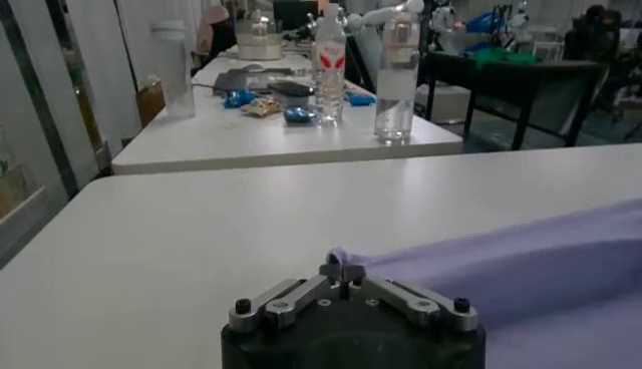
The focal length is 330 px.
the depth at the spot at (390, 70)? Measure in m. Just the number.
0.552
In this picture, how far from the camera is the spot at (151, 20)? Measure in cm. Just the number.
300.4
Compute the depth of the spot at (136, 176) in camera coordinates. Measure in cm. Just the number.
43.8
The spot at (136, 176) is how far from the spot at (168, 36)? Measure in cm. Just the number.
35.4
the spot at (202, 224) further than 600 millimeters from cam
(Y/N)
N
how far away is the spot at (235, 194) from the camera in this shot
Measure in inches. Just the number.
15.7
